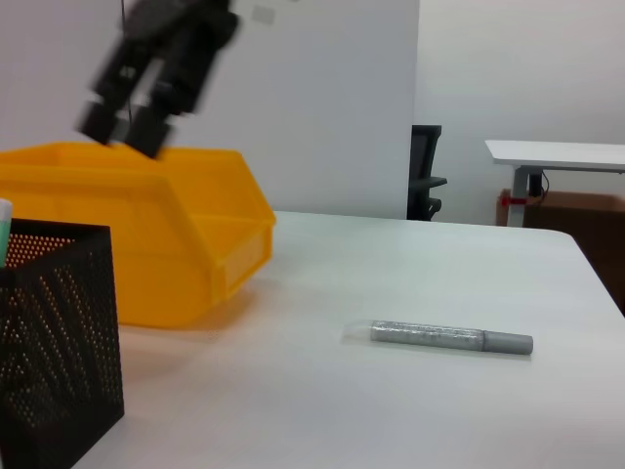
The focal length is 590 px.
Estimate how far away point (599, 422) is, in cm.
33.9
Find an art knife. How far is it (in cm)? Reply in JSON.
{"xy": [449, 337], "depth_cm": 42.5}
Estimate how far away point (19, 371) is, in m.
0.253
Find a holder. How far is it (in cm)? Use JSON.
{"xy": [54, 333], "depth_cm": 27.0}
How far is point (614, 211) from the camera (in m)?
2.219
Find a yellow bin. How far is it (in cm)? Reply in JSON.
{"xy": [138, 230], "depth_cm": 42.1}
